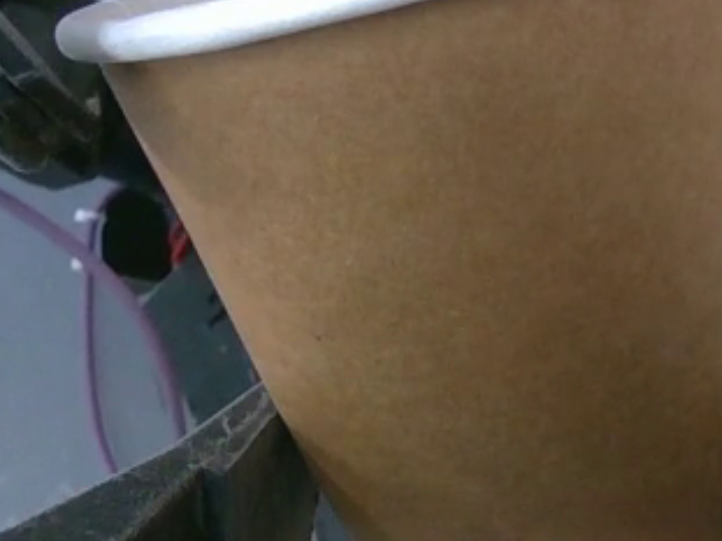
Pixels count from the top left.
Distance of pixel 221,507 from camera < 0.06 meters?
A. No
B. Yes
-> A.
How far does the camera sit from the lidless brown paper cup seen at 516,293?
A. 0.17 meters
B. 0.10 meters
C. 0.31 meters
-> B.
Along the viewing direction, how far away is pixel 569,89?
A. 0.16 meters
B. 0.09 meters
-> B.
which one is more distant pixel 495,514 or pixel 68,265
A. pixel 68,265
B. pixel 495,514
-> A.
Give me the depth of pixel 416,103.
A. 0.09 meters
B. 0.16 meters
-> A.
depth of pixel 607,388
A. 0.10 meters
B. 0.03 meters
C. 0.04 meters
D. 0.06 meters
-> A.
Along the viewing direction, how far away is pixel 156,530?
A. 0.05 meters
B. 0.02 meters
C. 0.09 meters
D. 0.18 meters
-> C.
